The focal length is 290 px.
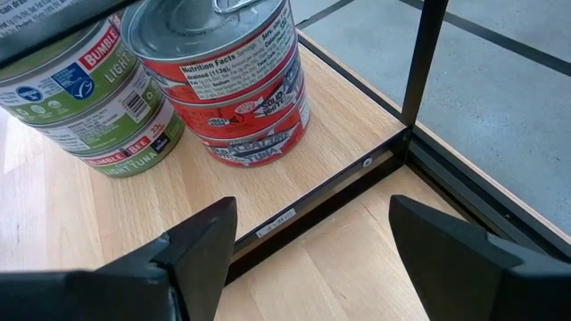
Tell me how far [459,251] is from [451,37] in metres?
1.436

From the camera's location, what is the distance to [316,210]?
21.1 cm

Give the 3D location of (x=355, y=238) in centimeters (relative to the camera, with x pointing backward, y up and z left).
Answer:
(-20.1, -5.4, -5.1)

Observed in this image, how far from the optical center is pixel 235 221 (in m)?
0.105

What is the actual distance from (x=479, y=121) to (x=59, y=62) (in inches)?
43.85

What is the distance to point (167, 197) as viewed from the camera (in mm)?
203

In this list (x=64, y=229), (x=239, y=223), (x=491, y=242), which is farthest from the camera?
(x=64, y=229)

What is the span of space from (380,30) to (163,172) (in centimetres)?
138.4

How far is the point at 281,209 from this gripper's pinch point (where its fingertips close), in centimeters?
7.6

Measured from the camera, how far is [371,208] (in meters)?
0.210

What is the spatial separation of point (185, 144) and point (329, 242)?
0.135 metres

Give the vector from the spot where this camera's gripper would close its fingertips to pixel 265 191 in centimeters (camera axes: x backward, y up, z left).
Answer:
(-8.2, -0.1, 2.2)

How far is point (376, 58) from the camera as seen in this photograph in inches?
48.16

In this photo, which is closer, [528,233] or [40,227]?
[528,233]

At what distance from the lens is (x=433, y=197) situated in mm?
204

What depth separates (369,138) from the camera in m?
0.202

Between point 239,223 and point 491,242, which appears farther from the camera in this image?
point 239,223

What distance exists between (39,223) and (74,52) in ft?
0.674

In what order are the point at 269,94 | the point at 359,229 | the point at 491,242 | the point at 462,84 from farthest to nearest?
the point at 462,84 → the point at 359,229 → the point at 269,94 → the point at 491,242

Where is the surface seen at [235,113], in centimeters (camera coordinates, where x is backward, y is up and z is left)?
(-16.0, 2.7, 2.6)

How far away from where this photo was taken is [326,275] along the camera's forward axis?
192 mm

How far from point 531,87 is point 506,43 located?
0.259 metres

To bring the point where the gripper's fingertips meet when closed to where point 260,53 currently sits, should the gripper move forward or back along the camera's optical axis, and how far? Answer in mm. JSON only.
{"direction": "forward", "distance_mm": 34}

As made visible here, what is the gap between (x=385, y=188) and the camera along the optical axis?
0.708 ft

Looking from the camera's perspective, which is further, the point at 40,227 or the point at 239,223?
the point at 40,227

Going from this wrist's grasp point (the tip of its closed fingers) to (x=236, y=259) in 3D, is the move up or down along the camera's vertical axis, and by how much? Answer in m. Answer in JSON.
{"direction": "down", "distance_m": 0.048}

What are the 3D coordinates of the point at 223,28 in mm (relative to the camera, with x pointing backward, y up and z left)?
(-138, 64, 28)
